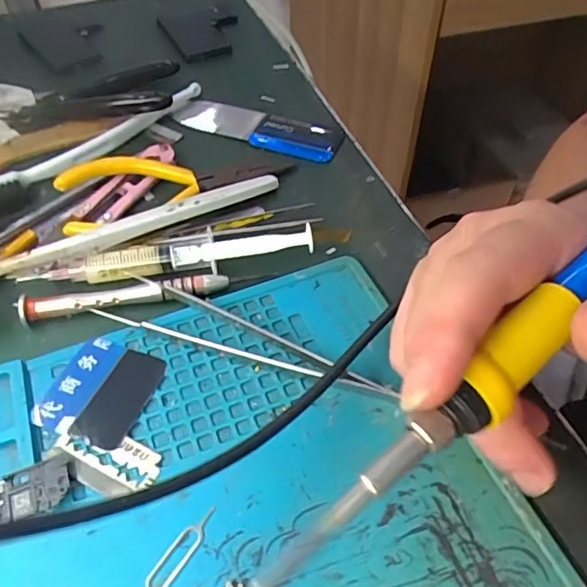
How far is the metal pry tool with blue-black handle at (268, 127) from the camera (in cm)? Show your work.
Endpoints: (175, 113), (339, 148)
Physical size ≈ 10.5 cm
Size in the image = √((339 - 175)² + (148 - 113)²) = 168 px
Focal length ≈ 540 px
Depth = focal length × physical size / size in the image = 540 × 10.5 / 168 = 33.8 cm
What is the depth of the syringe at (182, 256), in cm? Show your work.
Endpoints: (16, 278), (313, 236)
Physical size ≈ 14.8 cm
Size in the image = √((313 - 16)² + (278 - 236)²) = 300 px
Depth = focal length × physical size / size in the image = 540 × 14.8 / 300 = 26.6 cm
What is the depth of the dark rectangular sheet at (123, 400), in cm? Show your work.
Endpoints: (154, 357), (90, 443)
Physical size ≈ 4.4 cm
Size in the image = √((154 - 90)² + (443 - 357)²) = 107 px
Depth = focal length × physical size / size in the image = 540 × 4.4 / 107 = 22.2 cm
